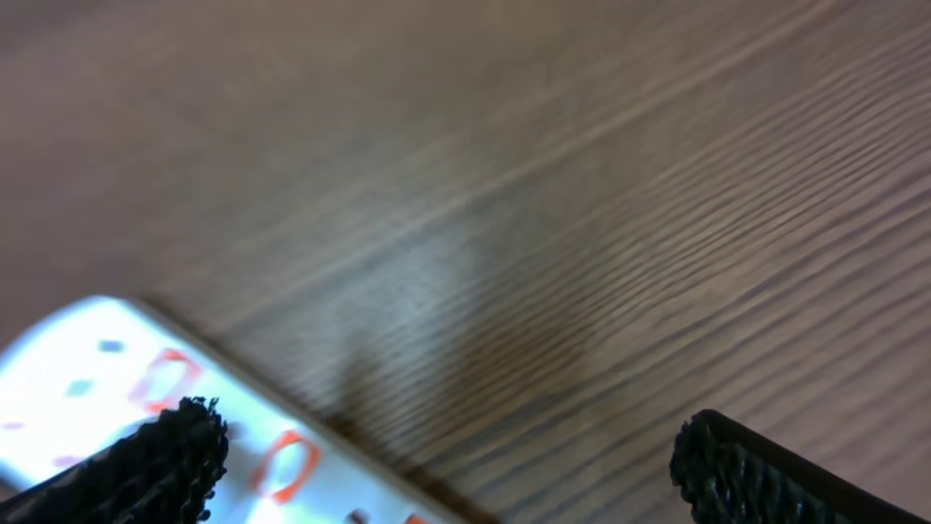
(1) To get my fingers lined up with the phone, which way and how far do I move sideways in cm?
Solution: Estimate: 12.5 cm to the left.
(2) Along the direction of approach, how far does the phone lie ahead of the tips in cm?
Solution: 6.2 cm more.
